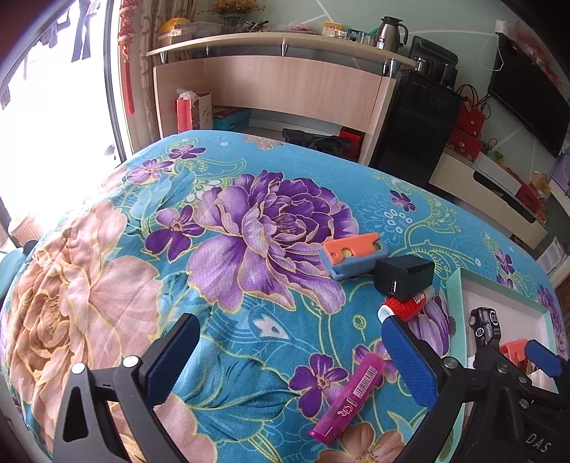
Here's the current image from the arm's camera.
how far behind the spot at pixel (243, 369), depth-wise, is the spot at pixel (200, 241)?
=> 0.070 m.
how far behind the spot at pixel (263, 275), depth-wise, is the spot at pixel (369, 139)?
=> 0.677 m.
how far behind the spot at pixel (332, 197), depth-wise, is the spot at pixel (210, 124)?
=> 0.887 m.
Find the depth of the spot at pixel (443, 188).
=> 1.070 m.
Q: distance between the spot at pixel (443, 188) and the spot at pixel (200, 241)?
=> 1.409 m.
